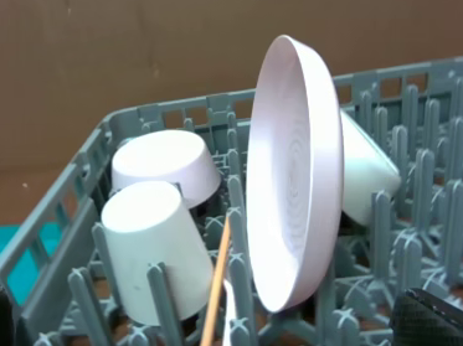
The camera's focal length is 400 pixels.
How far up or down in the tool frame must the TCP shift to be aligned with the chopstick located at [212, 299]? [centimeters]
down: 14.0
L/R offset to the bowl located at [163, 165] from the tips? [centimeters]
left: 4.0
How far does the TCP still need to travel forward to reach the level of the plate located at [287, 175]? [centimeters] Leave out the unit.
20.8
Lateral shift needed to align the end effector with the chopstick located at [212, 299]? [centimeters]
right: 0.7
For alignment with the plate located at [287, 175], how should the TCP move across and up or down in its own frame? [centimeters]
right: 6.4, then down: 6.9
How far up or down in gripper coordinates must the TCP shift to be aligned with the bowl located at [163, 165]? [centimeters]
down: 9.6
